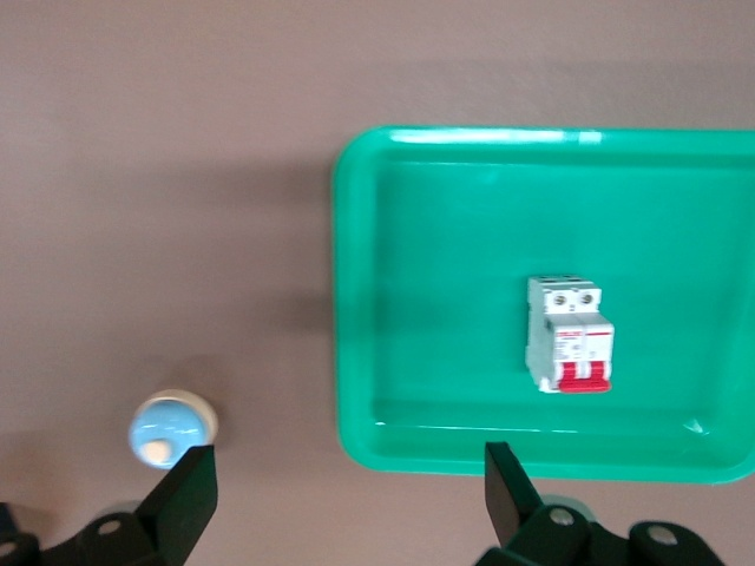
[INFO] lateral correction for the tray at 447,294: Right
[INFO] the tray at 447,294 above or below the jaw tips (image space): Above
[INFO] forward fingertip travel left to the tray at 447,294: 7.5 inches
